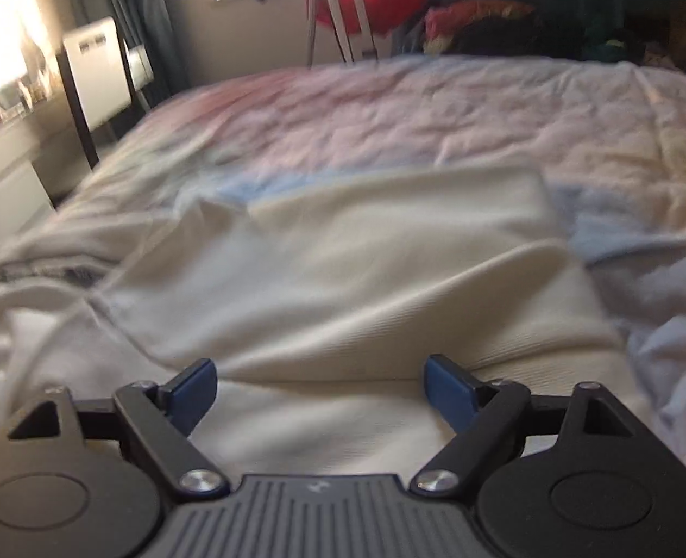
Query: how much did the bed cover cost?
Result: can't tell from the photo
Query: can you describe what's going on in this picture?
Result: a dark gripper with two blue-tipped fingers is reaching toward a cream piece of cloth spread out on a bed. the bed has a wrinkled, multicoloured pastel cover. behind it there's a white chair-like thing near a bright window, and something red at the back.
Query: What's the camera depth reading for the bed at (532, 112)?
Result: 15.3 inches.
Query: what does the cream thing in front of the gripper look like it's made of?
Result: it looks like soft, finely ribbed fabric.
